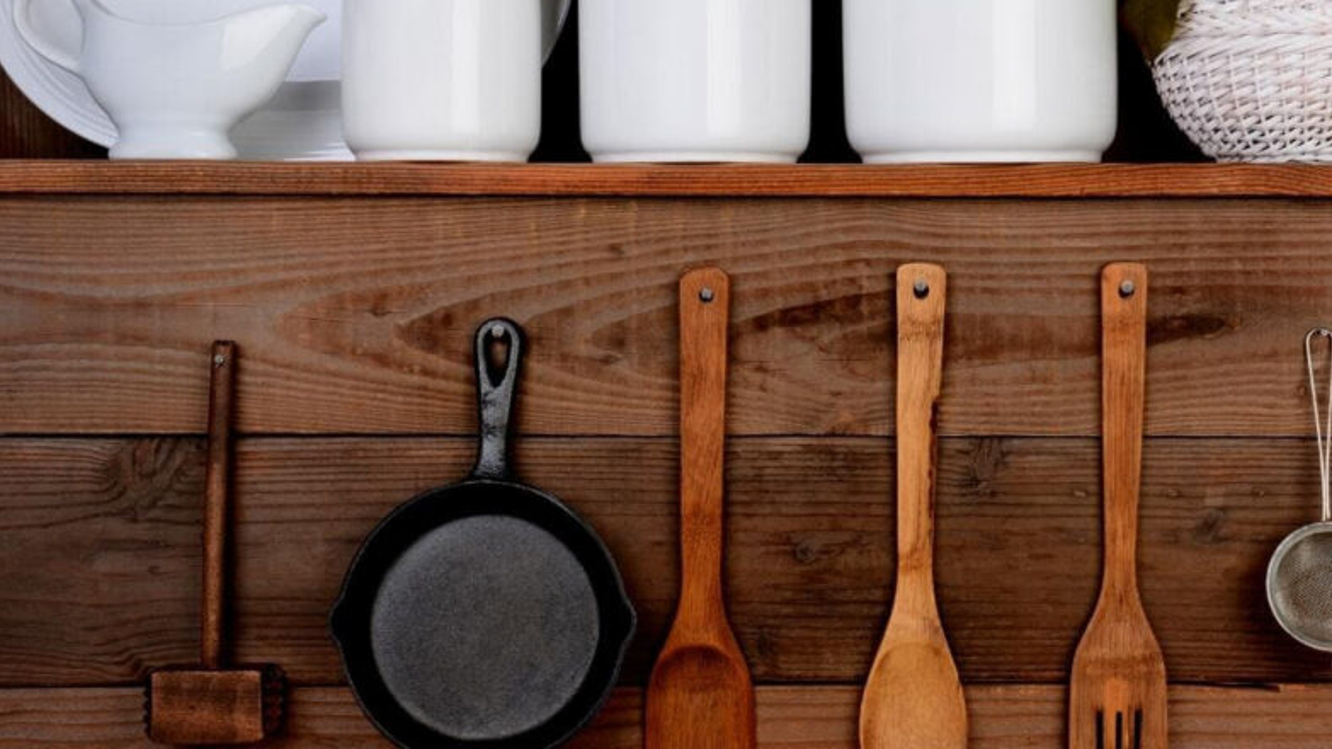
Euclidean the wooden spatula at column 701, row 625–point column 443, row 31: 38 centimetres
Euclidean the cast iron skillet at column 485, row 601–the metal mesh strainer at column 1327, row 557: 51 centimetres
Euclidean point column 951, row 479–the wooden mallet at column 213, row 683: 46 centimetres
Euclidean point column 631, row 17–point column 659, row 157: 8 centimetres
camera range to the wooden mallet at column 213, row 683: 140 centimetres
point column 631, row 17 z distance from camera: 138 centimetres
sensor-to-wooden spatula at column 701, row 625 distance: 142 centimetres
